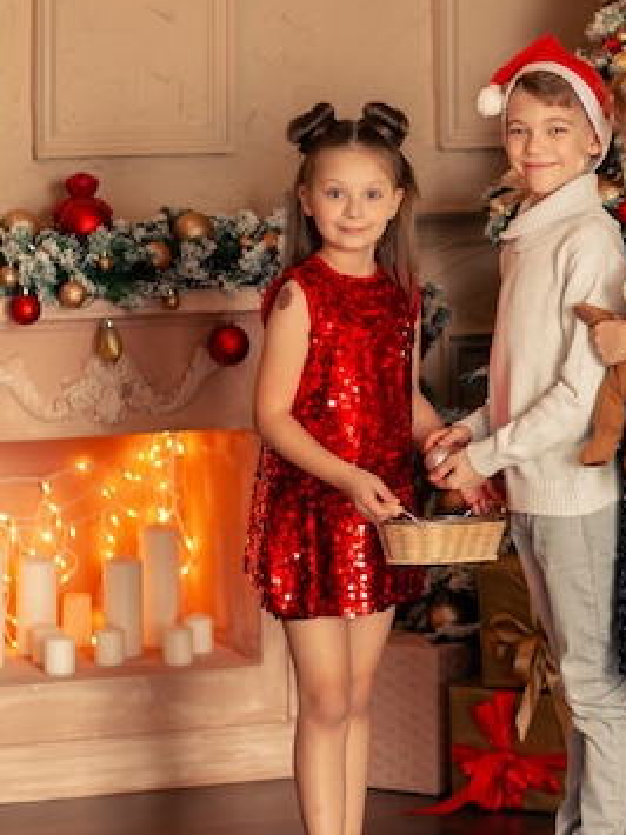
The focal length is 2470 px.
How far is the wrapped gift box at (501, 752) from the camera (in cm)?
491.8
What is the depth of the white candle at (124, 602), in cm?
533.6
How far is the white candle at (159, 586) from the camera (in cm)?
538.3
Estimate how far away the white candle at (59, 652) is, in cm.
514.8
